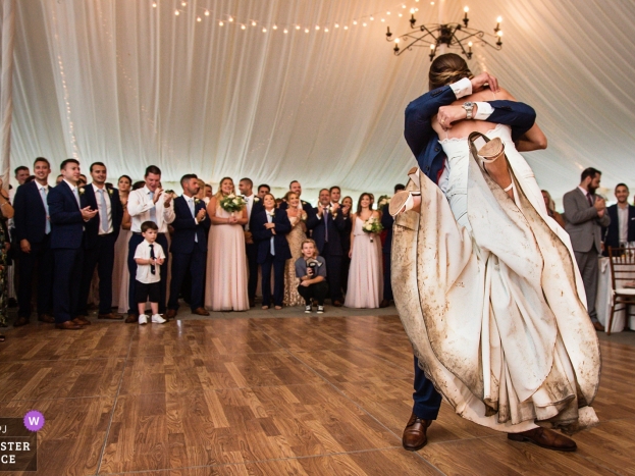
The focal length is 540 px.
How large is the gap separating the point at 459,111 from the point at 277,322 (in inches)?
171

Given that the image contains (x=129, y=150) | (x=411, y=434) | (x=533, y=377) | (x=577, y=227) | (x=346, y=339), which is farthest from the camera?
(x=129, y=150)

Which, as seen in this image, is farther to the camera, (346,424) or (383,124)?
(383,124)

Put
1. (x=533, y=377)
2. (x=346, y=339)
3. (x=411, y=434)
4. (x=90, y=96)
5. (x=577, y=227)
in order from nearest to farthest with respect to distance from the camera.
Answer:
(x=533, y=377), (x=411, y=434), (x=346, y=339), (x=577, y=227), (x=90, y=96)

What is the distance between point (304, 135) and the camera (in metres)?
12.4

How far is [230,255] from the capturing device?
22.9ft

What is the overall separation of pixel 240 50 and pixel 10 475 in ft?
27.8

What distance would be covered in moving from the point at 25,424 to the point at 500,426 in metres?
1.96

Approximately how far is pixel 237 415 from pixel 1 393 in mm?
1345

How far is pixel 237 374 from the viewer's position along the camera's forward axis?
3.39m

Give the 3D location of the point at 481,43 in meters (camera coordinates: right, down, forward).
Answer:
(3.31, -3.93, 10.84)

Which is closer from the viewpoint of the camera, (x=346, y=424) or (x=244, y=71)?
(x=346, y=424)

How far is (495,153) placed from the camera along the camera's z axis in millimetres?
1683

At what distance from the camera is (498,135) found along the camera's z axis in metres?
2.00

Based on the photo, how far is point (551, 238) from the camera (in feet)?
5.85

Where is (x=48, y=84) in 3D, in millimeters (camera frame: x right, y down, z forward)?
(-4816, -2756, 9735)

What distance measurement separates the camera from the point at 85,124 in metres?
10.6

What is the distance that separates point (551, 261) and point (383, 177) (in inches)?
545

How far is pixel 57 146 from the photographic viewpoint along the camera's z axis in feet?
37.5

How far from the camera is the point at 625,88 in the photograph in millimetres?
9352

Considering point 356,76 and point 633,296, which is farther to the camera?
point 356,76

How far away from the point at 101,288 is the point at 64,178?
4.36 ft

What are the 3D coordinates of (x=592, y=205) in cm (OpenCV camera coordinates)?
(308, -37, 599)
